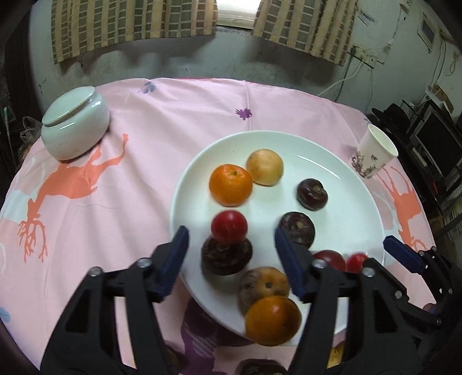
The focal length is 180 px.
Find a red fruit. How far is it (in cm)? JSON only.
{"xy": [229, 226], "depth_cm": 13.1}
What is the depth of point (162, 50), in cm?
63.0
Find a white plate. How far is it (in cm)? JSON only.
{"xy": [331, 161], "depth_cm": 23.2}
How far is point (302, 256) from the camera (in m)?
0.081
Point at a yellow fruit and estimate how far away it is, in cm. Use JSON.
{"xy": [264, 166], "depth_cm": 19.7}
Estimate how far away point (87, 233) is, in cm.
14.3
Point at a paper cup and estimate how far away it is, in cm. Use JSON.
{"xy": [373, 151], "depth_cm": 20.6}
